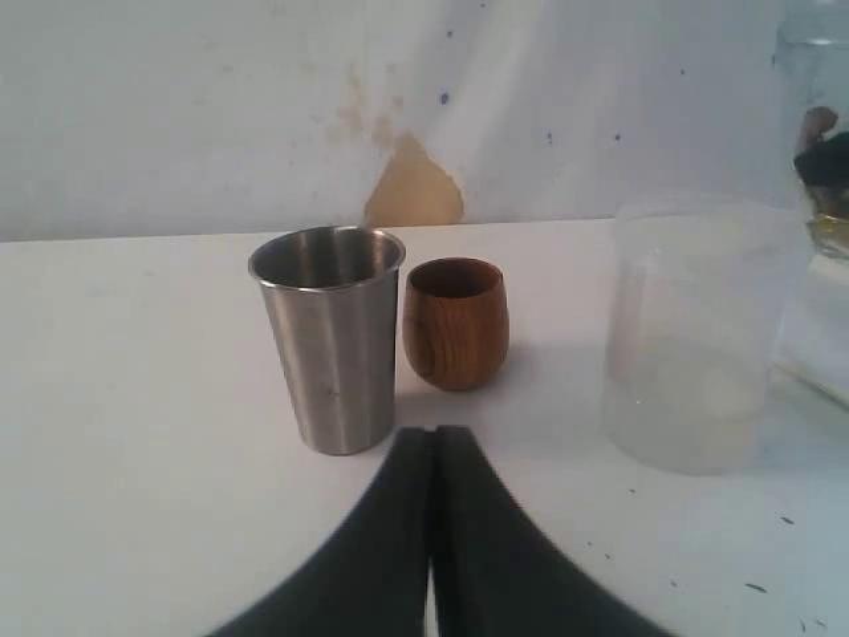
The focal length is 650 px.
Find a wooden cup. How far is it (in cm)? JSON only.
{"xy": [455, 305], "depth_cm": 42.3}
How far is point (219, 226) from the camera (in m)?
0.757
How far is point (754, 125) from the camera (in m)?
0.713
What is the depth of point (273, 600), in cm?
6.6
